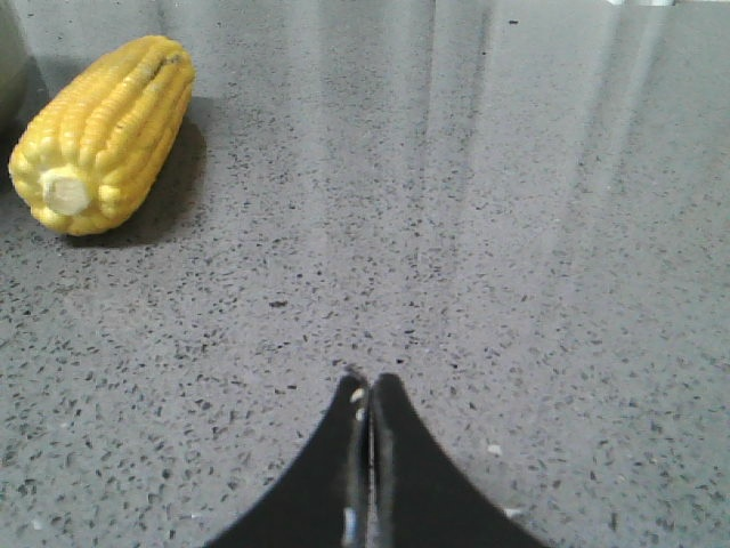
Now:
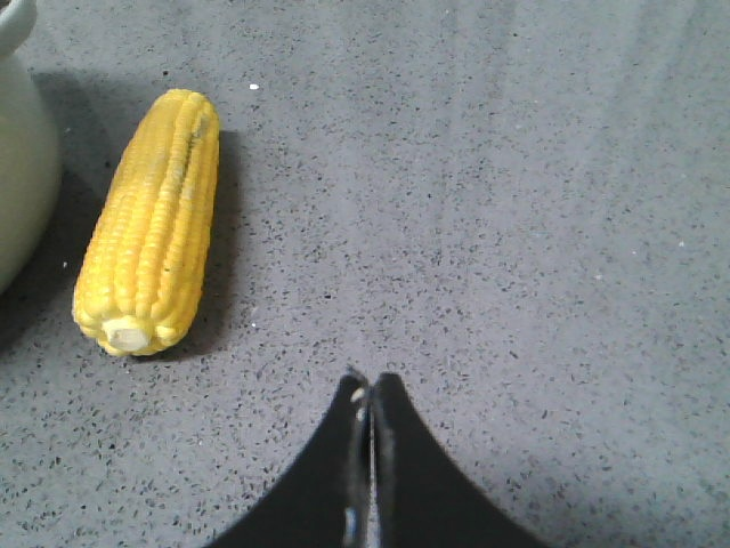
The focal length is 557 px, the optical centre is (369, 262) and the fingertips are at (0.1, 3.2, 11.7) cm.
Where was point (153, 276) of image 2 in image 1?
[104, 126]
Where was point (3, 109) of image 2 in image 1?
out of view
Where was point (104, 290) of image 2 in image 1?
[47, 131]
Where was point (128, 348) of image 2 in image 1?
[64, 210]
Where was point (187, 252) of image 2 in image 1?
[145, 128]
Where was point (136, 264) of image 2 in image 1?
[87, 114]
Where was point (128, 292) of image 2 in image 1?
[73, 135]
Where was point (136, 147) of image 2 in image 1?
[106, 56]
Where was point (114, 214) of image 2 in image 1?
[72, 87]
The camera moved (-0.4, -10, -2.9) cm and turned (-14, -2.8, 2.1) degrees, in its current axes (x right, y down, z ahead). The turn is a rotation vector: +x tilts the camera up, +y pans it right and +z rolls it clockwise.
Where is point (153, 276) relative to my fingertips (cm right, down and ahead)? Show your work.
In image 1: (104, 126)
Lens distortion: small
Without the rotation = (104, 126) rotated by (14, 2.8, -2.1) degrees = (106, -15)
Shift in y = -15 - 276 = -291 px
Pixels from centre = -15 - 262 = -277 px
Depth = (focal length * move down - pixels from centre * move ahead) / shift = (557 * (-10) - (-277) * (-2.9)) / (-291) = (-5570 - 803.3) / (-291) = -6373.3 / (-291) = 21.9 cm
Right of the camera = (x - centre x) * depth / focal length = (153 - 369) * 21.9 / 557 = -8.5 cm
Down from the camera = (y - centre y) * depth / focal length = (276 - 262) * 21.9 / 557 = 0.6 cm
Offset = (right, down, depth) - fingertips = (-8.5, 0.6, 21.9) - (0.1, 3.2, 11.7) = (-8.6, -2.6, 10.2) cm
Would the fingertips close on that exact spot? no
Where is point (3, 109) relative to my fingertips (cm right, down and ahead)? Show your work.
In image 1: out of view, so can't triangulate
Estimated depth ≈ 24.6 cm
Right of the camera ≈ -16.0 cm
Down from the camera ≈ -6.7 cm
Offset = (right, down, depth) - fingertips = (-16.0, -6.7, 24.6) - (0.1, 3.2, 11.7) = (-16.1, -9.9, 12.9) cm
Would the fingertips close on that exact spot? no
